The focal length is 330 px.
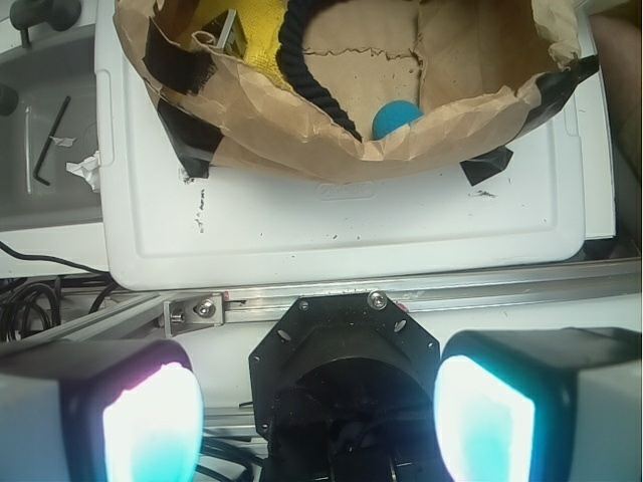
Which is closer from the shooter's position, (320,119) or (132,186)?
(320,119)

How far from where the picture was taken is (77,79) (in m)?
0.358

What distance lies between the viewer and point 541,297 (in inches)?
11.24

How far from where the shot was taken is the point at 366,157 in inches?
6.57

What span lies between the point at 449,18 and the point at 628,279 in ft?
0.970

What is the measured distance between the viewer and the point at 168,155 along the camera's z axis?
0.942 feet

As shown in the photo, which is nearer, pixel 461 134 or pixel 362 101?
pixel 461 134

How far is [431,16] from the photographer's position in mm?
264

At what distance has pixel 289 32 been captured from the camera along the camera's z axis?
0.274 meters

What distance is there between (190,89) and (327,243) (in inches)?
6.34

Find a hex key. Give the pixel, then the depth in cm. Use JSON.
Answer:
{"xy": [48, 145], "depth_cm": 35.7}

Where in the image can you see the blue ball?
[396,116]

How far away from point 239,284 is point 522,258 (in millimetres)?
251

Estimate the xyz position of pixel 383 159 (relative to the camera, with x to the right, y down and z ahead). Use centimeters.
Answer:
(3.9, -4.4, 16.7)

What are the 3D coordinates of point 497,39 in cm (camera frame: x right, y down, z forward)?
(15.8, -16.9, 25.5)

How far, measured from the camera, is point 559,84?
0.156 metres

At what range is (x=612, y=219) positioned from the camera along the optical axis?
11.33 inches

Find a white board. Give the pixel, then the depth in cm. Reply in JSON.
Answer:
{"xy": [351, 231], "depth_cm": 28.6}

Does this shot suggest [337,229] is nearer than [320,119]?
No

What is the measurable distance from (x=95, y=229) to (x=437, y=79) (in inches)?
14.43
